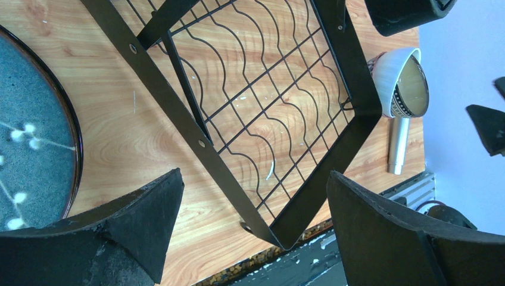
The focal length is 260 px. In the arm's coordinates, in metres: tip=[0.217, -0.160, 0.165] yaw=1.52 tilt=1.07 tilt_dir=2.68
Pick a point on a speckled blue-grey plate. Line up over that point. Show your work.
Speckled blue-grey plate: at (41, 141)
Spot straight below the gripper: (168, 166)
Error right in the picture: about -0.104 m
Error up in the picture: about 0.020 m
Picture right, in the arm's axes = (cos(yaw), sin(yaw)) = (cos(1.52), sin(1.52)) = (0.051, 0.999)
Picture up, in the arm's axes = (-sin(yaw), cos(yaw)) = (-0.999, 0.051)
Move = error right * picture right + error up * picture up = -0.104 * (0.051, 0.999) + 0.020 * (-0.999, 0.051) = (-0.025, -0.103) m
New position = tip + move = (0.217, -0.160) + (-0.025, -0.103) = (0.192, -0.263) m
Length of the move = sqrt((-0.025)^2 + (-0.103)^2) = 0.106 m
Lined up before moving (within 0.02 m)? 0.106 >= 0.02, so no
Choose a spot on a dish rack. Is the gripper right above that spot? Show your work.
Dish rack: at (274, 113)
Spot straight below the gripper: (168, 166)
Error right in the picture: about 0.147 m
Error up in the picture: about 0.073 m
Picture right, in the arm's axes = (cos(yaw), sin(yaw)) = (cos(1.52), sin(1.52)) = (0.051, 0.999)
Picture up, in the arm's axes = (-sin(yaw), cos(yaw)) = (-0.999, 0.051)
Move = error right * picture right + error up * picture up = 0.147 * (0.051, 0.999) + 0.073 * (-0.999, 0.051) = (-0.065, 0.151) m
New position = tip + move = (0.217, -0.160) + (-0.065, 0.151) = (0.152, -0.009) m
Length of the move = sqrt((-0.065)^2 + 0.151^2) = 0.164 m
Lined up (within 0.02 m)? 0.164 >= 0.02, so no
